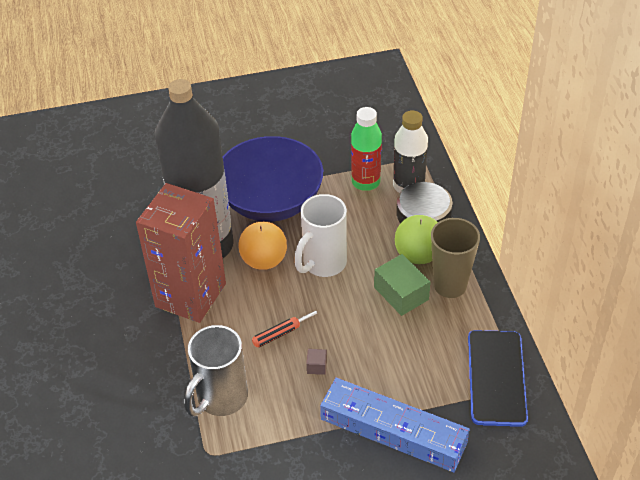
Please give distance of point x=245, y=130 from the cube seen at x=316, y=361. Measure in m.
0.51

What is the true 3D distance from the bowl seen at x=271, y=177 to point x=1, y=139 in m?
0.48

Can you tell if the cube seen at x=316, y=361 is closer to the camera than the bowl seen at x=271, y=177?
Yep

